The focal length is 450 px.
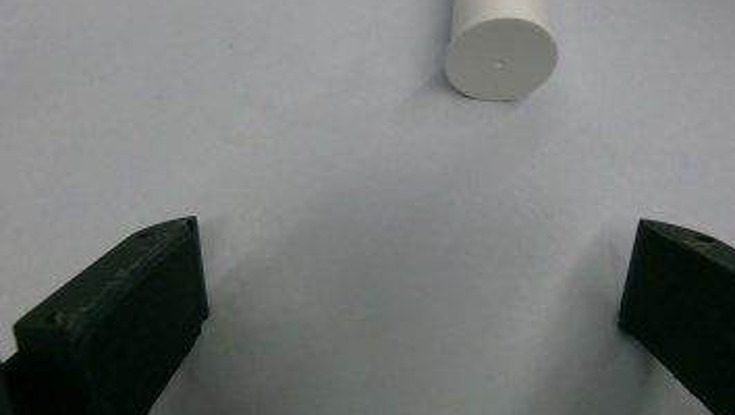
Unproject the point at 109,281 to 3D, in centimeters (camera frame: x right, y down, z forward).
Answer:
(-3.5, 1.0, 6.1)

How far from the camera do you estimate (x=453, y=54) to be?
0.111m

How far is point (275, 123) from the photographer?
0.402 ft

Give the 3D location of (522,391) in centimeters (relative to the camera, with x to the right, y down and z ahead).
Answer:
(3.2, 3.8, 9.3)

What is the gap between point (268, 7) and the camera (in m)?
0.142

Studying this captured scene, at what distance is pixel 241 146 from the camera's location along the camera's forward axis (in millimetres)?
119

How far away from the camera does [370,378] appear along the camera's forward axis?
0.309ft

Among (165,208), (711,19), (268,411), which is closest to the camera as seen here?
(268,411)

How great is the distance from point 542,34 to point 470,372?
0.077 meters

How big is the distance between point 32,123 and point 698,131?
7.14 inches

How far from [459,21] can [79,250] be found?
0.350ft

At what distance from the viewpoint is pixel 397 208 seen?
111mm

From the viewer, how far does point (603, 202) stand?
0.111 m

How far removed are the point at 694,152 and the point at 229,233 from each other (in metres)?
0.121

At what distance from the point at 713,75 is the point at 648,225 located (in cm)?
8.0

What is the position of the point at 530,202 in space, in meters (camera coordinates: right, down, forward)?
(0.040, -0.001, 0.111)

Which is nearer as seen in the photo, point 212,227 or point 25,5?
point 212,227

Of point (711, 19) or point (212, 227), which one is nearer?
point (212, 227)

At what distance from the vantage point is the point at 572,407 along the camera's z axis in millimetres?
91

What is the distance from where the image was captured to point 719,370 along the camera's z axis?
0.068 metres

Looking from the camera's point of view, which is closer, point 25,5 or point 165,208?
point 165,208

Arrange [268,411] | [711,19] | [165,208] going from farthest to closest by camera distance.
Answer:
[711,19] → [165,208] → [268,411]

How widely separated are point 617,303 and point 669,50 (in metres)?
0.083
